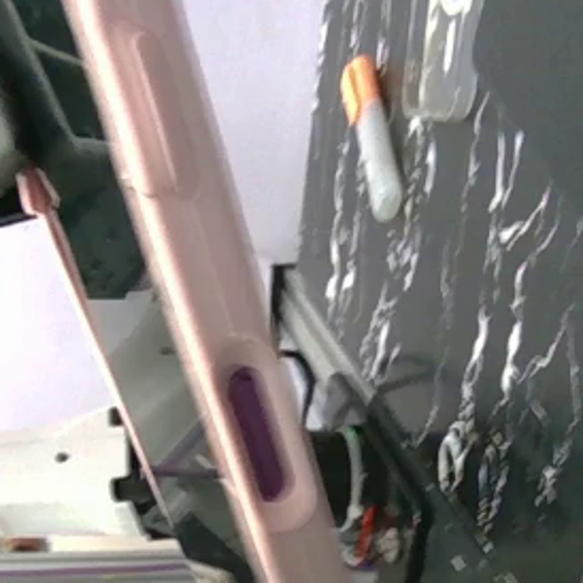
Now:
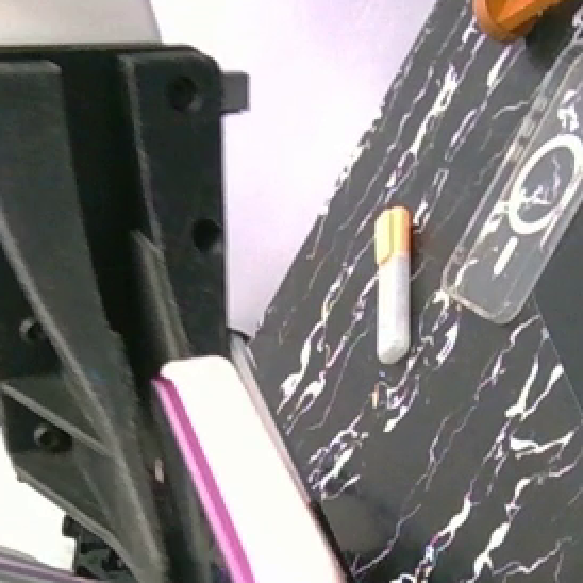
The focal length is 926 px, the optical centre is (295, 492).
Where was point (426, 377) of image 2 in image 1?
[422, 214]
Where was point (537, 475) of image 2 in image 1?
[530, 256]
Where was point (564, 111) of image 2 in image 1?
out of view
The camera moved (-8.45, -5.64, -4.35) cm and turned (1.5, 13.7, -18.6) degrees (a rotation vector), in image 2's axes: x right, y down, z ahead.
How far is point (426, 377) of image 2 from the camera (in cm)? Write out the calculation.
Match in image 1: (422, 214)
Lens distortion: small
Without the rotation = (422, 214) rotated by (-1.5, -13.7, 18.6) degrees = (280, 262)
Parallax in x = 280 − 426 = -146 px
Pixels from centre = 280 − 295 = -15 px
Depth = (focal length × move right − pixels from centre × move ahead) ÷ parallax = (926 × (-8.45) − (-15) × (-4.35)) ÷ (-146) = (-7824.7 − 65.25) ÷ (-146) = -7889.95 ÷ (-146) = 54.0 cm
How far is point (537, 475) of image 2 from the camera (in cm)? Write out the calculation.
Match in image 1: (530, 256)
Lens distortion: small
Without the rotation = (530, 256) rotated by (-1.5, -13.7, 18.6) degrees = (363, 338)
Parallax in x = 363 − 537 = -174 px
Pixels from centre = 363 − 295 = 68 px
Depth = (focal length × move right − pixels from centre × move ahead) ÷ parallax = (926 × (-8.45) − 68 × (-4.35)) ÷ (-174) = (-7824.7 − (-295.8)) ÷ (-174) = -7528.9 ÷ (-174) = 43.3 cm
